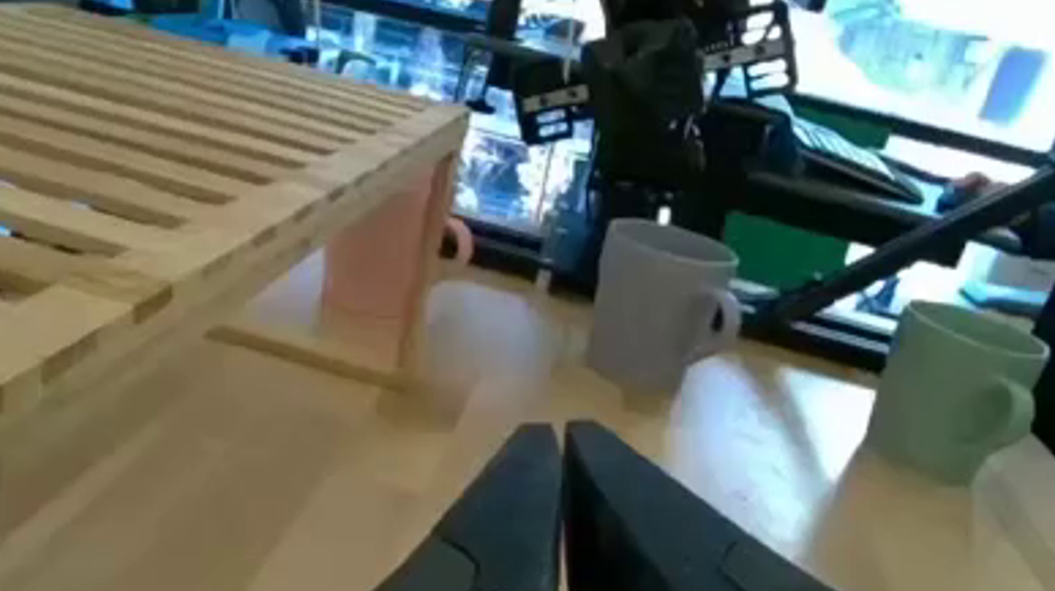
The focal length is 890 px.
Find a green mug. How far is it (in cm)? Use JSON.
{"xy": [963, 371], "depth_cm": 56.3}
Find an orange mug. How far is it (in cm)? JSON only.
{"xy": [374, 251], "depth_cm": 59.6}
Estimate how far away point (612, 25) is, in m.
0.602
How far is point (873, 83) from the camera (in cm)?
319.8
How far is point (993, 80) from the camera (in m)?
3.144
